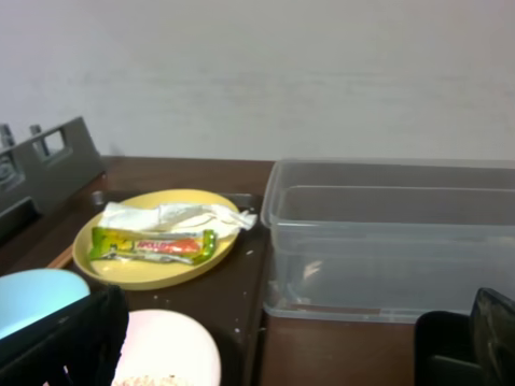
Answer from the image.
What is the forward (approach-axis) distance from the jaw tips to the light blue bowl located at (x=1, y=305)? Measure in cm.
15.3 cm
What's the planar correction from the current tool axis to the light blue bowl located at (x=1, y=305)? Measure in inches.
Left 9.8 in / down 5.5 in
